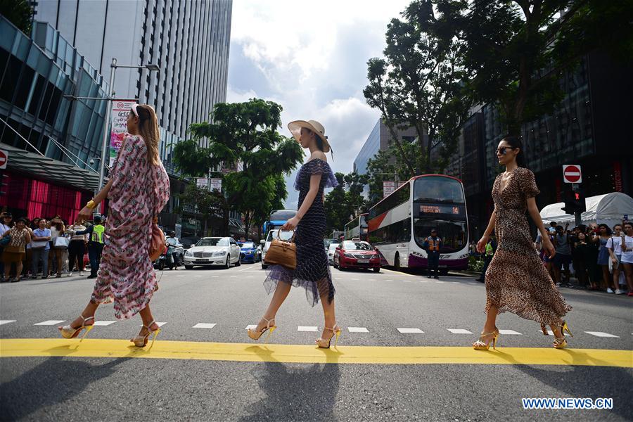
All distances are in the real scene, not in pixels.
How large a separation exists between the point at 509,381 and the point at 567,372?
0.57 m

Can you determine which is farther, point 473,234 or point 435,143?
point 435,143

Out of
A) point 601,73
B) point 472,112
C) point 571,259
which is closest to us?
point 571,259

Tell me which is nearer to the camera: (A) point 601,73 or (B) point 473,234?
(B) point 473,234

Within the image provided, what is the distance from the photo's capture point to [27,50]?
723 inches

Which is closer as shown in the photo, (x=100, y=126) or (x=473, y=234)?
(x=473, y=234)

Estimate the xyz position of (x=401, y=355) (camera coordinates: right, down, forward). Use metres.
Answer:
(0.70, 1.20, 3.28)

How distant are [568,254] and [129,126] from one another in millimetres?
12953

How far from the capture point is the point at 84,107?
24500mm

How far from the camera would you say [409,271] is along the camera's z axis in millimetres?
20062

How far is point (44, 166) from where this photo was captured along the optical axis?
17.7 m

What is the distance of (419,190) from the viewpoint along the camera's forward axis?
16797 mm

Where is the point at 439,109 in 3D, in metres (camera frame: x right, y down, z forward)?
(6.99, -5.79, 22.50)

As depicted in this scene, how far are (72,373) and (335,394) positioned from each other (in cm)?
169

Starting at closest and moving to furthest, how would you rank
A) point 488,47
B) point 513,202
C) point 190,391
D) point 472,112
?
point 190,391, point 513,202, point 488,47, point 472,112

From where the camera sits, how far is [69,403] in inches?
82.0

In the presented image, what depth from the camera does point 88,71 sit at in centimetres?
2636

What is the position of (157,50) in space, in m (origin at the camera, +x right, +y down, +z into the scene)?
(-20.12, -20.21, 49.91)

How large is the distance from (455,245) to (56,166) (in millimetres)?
17866

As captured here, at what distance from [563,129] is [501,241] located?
82.5 ft

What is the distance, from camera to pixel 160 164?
339cm

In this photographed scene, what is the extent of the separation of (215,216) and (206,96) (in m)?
46.4

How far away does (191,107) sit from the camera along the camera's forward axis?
62750 mm
